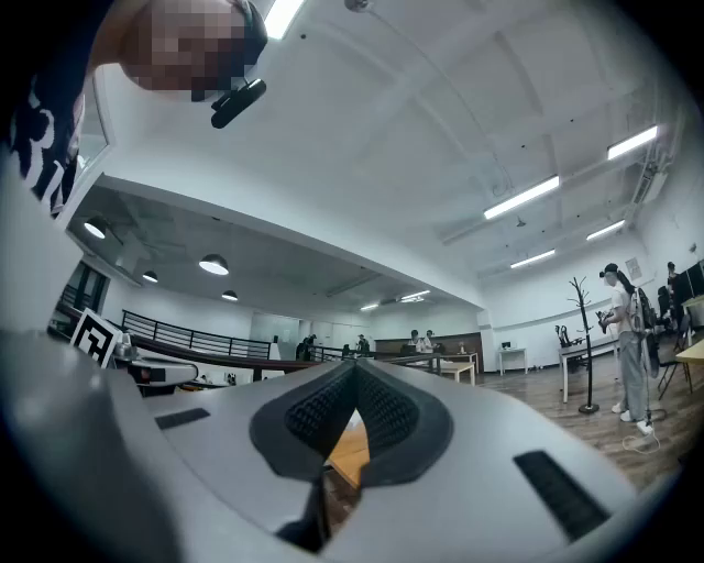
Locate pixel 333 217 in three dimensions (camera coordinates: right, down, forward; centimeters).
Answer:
(-26.0, -74.3, 189.1)

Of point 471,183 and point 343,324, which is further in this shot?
point 343,324

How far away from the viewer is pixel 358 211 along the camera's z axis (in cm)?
219.5

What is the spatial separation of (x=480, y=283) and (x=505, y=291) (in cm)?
88.9

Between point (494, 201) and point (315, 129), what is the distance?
134.41 inches

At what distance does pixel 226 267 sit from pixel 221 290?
3931mm

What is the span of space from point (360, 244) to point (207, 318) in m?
6.675

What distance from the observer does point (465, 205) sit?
9.177ft

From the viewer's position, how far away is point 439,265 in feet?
10.597

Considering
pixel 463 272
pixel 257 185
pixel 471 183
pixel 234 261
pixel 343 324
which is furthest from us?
pixel 343 324

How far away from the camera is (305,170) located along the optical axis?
187.0cm

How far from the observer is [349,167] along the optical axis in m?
2.401

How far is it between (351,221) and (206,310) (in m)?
6.635

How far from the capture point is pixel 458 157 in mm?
2008

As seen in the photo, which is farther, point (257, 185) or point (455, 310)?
point (455, 310)

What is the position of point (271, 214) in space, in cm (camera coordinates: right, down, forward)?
(-80.1, -61.6, 142.2)

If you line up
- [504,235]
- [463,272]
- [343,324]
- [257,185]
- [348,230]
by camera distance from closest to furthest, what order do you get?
[257,185] < [348,230] < [504,235] < [463,272] < [343,324]

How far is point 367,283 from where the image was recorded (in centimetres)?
632.2

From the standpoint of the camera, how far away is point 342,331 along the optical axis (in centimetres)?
740.2

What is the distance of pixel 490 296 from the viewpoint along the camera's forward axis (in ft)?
15.006

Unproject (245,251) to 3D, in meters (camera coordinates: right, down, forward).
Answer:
(-3.316, -0.867, 4.466)

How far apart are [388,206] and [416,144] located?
1.083 m

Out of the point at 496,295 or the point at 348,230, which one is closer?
the point at 348,230
